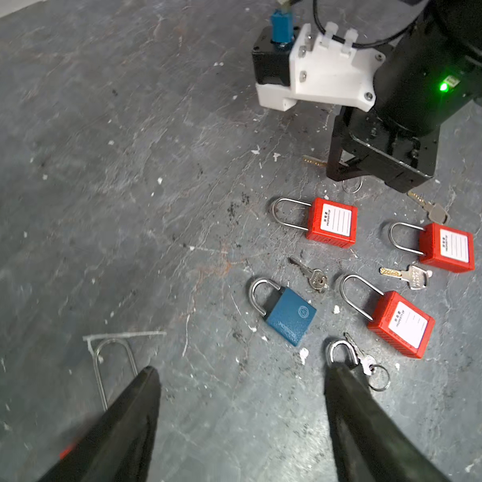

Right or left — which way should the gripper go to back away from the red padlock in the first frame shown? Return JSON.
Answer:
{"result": "left"}
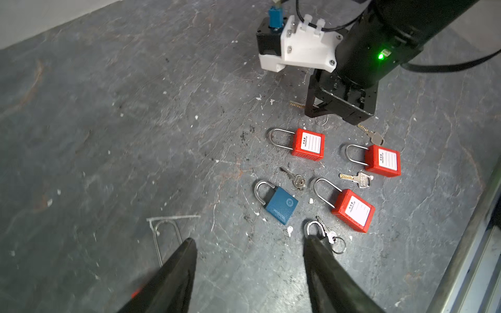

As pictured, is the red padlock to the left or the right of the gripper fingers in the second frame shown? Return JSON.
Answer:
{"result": "right"}
